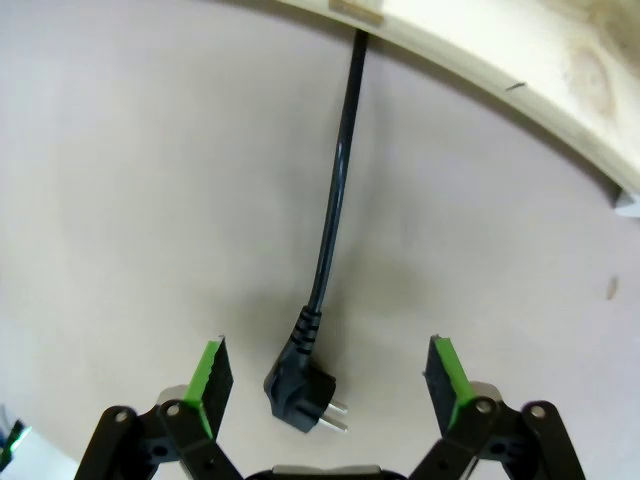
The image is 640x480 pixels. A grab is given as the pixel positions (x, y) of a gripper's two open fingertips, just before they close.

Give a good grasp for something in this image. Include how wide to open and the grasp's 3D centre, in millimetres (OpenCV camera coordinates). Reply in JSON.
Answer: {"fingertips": [[268, 292], [357, 315]], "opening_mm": 49, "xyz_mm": [-4, 30, 190]}

